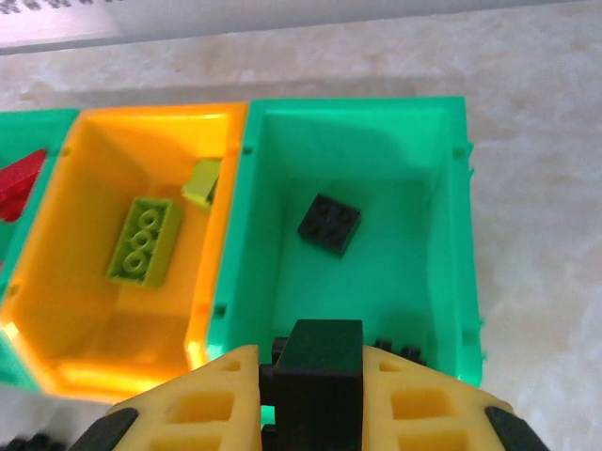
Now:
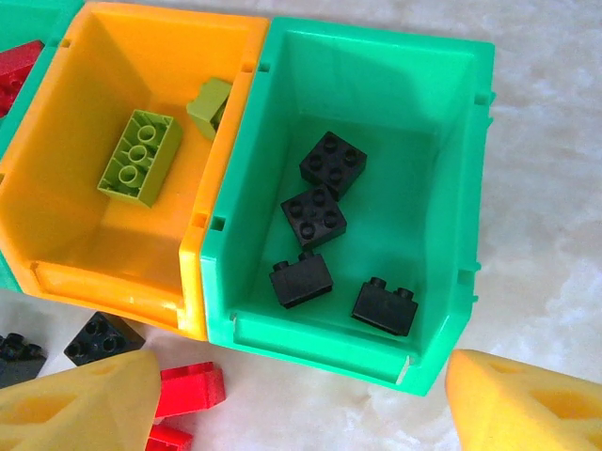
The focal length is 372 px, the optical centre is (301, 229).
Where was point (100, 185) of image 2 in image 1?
[108, 275]
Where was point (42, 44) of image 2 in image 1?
[45, 153]
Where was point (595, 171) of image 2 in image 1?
[593, 193]
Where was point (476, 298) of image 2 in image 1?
[484, 357]
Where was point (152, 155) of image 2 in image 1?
[155, 238]
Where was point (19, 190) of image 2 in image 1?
[32, 296]
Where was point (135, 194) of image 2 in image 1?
[143, 278]
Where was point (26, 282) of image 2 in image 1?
[47, 382]
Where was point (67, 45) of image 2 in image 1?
[66, 153]
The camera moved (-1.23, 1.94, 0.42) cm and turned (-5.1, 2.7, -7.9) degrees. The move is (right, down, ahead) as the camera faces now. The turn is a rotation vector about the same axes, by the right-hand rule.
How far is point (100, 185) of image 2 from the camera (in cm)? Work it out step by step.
In image 1: (108, 275)
Lens distortion: small
Without the rotation = (108, 275) rotated by (5.1, -2.7, 7.9) degrees = (84, 214)
Disparity in y = 214 − 185 = 29 px
Pixels from centre = 214 − 229 = -15 px
Depth = (focal length × move down − pixels from centre × move ahead) / disparity = (372 × 1.94 − (-15) × 0.42) / 29 = (721.68 − (-6.3)) / 29 = 727.98 / 29 = 25.1 cm
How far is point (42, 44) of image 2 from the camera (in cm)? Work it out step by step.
In image 1: (45, 153)
Lens distortion: small
Without the rotation = (45, 153) rotated by (5.1, -2.7, 7.9) degrees = (27, 76)
Disparity in y = 76 − 44 = 32 px
Pixels from centre = 76 − 229 = -153 px
Depth = (focal length × move down − pixels from centre × move ahead) / disparity = (372 × 1.94 − (-153) × 0.42) / 32 = (721.68 − (-64.26)) / 32 = 785.94 / 32 = 24.6 cm
